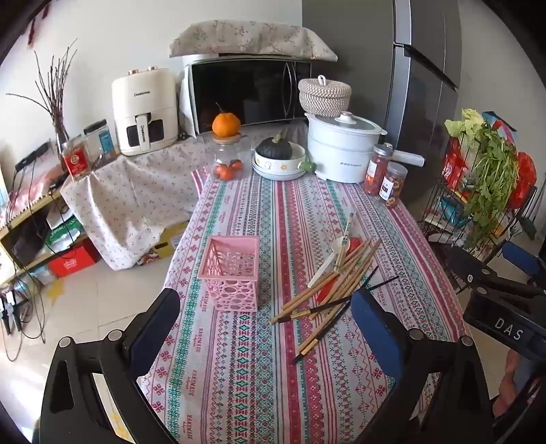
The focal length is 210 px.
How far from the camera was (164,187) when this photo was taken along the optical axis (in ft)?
2.32

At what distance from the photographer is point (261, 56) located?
525 millimetres

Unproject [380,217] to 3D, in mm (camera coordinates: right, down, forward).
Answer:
(302, -37, 500)

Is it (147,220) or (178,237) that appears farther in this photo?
(178,237)

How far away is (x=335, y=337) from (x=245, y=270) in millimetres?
187

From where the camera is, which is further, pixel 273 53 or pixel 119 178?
pixel 119 178

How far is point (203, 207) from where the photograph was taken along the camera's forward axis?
0.52 m

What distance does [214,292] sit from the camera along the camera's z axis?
0.938 feet

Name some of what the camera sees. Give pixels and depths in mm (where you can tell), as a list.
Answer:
- tablecloth [245, 358]: 262 mm
- microwave [245, 92]: 601 mm
- electric pot [341, 150]: 524 mm
- utensil basket [230, 273]

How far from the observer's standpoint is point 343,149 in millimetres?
521

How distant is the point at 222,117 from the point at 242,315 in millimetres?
506

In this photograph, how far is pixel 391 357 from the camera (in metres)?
0.06

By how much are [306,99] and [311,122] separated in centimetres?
8.4

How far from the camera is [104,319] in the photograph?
56.8cm

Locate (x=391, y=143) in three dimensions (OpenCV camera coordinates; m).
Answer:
(0.483, -0.338, 0.660)

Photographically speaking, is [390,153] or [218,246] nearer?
[218,246]

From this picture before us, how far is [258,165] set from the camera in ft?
1.98

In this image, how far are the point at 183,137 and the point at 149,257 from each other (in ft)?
1.62
